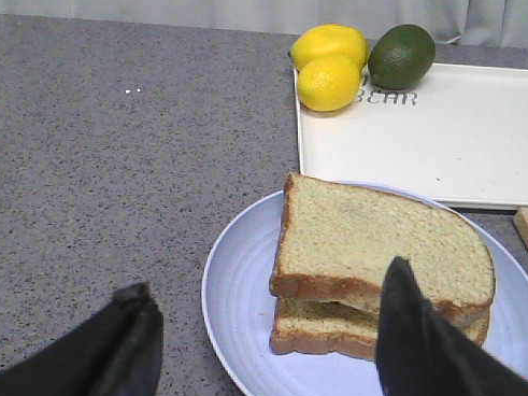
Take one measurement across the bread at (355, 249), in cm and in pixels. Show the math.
Actual span ≈ 14.1 cm
Edges: (280, 234), (493, 278)
Span in the image = √((493 − 280)² + (278 − 234)²) = 217 px
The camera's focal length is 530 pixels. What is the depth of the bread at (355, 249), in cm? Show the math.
Distance = focal length × actual span / span in the image = 530 × 14.1 / 217 = 34.4 cm
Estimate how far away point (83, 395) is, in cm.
7.8
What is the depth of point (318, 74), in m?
0.539
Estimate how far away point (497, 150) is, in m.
0.540
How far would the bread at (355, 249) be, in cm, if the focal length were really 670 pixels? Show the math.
Distance = focal length × actual span / span in the image = 670 × 14.1 / 217 = 43.5 cm
